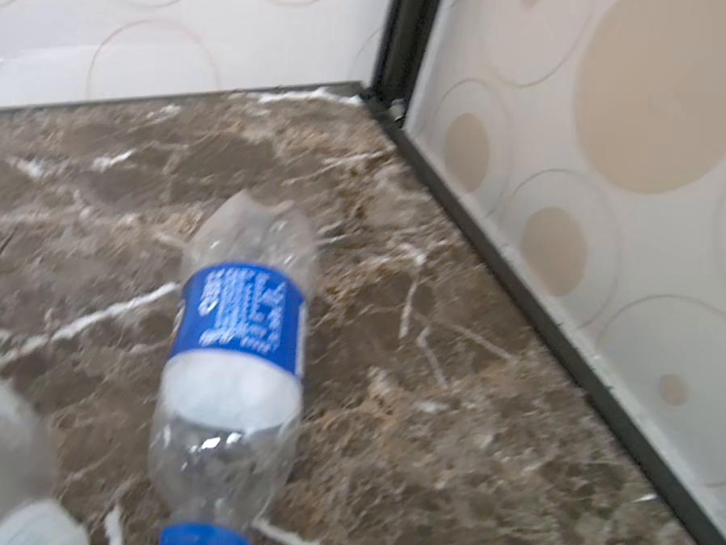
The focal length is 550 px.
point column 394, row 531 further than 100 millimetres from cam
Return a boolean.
True
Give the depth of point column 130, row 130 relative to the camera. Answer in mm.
Relative to the camera, point column 130, row 130 sits at a depth of 362 millimetres.
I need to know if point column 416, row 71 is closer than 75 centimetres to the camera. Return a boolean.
True
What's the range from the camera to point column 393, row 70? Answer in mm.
Relative to the camera, point column 393, row 70 sits at a depth of 491 millimetres.
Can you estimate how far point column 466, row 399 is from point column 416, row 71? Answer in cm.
The 3D distance between point column 416, row 71 and point column 466, row 399 comes to 31.1 centimetres.
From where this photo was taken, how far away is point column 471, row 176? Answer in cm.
Point column 471, row 176 has a depth from the camera of 46.2 centimetres.
